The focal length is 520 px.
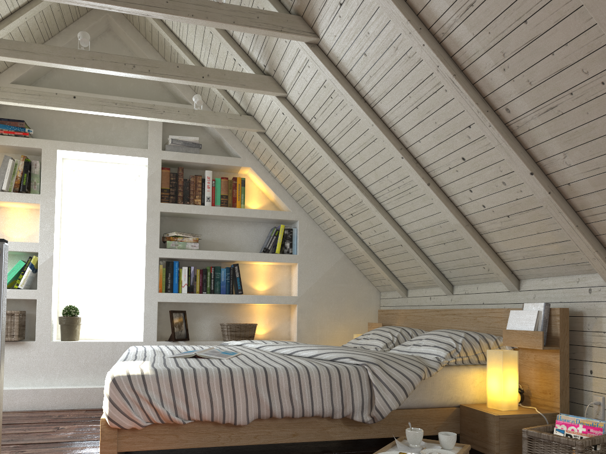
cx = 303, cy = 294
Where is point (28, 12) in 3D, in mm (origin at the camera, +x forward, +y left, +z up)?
(3134, 1655, 1699)

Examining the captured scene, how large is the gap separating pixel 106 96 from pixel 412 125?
2443mm

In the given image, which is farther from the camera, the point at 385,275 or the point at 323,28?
the point at 385,275

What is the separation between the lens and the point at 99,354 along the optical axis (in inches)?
143

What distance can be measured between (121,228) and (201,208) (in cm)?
69

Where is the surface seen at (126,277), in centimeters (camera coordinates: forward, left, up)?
(403, 137, 13)

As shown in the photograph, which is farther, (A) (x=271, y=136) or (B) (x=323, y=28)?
(A) (x=271, y=136)

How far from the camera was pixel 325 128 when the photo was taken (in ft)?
9.36

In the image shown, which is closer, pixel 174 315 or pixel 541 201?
pixel 541 201

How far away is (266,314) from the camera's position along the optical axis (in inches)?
164

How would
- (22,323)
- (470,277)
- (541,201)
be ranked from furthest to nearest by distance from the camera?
1. (22,323)
2. (470,277)
3. (541,201)

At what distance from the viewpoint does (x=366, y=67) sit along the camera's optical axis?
86.7 inches

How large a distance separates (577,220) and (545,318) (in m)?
0.46

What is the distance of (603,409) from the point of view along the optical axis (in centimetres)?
207

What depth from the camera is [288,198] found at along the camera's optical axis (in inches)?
158

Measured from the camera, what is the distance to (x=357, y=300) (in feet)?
13.6

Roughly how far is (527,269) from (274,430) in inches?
55.1

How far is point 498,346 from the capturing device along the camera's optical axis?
2.47 meters

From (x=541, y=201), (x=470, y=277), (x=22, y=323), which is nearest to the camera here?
(x=541, y=201)

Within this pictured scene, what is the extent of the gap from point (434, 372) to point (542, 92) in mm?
1141

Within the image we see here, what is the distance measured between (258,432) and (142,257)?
2.26 metres

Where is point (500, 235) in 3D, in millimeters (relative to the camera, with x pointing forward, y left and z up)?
(2414, -915, 274)

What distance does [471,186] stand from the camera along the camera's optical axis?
7.52 feet
